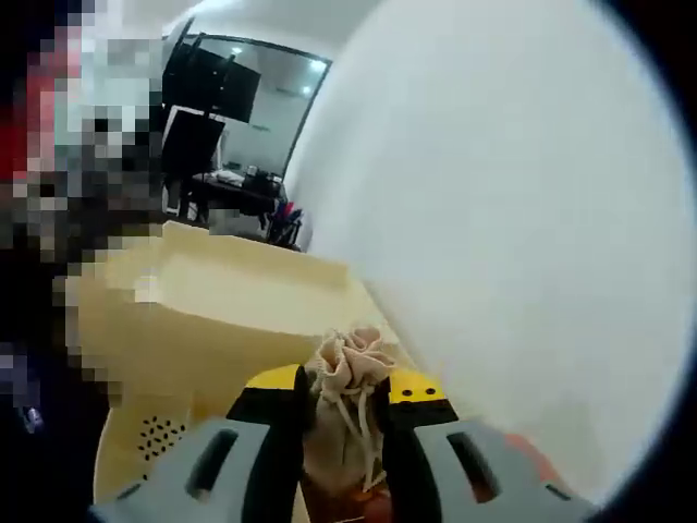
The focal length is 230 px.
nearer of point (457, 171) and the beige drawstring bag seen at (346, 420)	The beige drawstring bag seen at (346, 420)
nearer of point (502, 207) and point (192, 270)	Point (502, 207)
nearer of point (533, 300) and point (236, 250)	Point (533, 300)
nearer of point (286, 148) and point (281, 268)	Point (281, 268)
